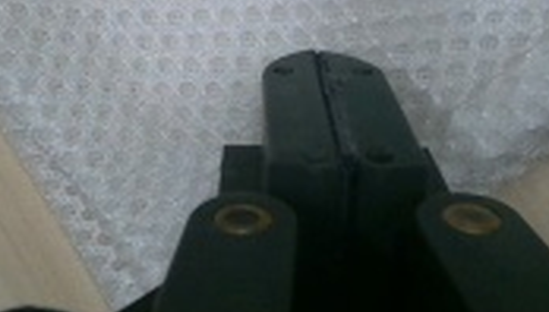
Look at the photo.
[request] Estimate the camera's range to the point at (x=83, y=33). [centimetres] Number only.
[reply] 10.1
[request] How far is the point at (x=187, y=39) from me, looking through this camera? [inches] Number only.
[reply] 4.0
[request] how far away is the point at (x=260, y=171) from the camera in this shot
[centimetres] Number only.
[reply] 8.4
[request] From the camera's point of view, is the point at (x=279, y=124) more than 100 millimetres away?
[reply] no
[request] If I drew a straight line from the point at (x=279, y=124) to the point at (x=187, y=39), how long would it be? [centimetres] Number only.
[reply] 2.8
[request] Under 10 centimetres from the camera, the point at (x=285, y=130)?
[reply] yes
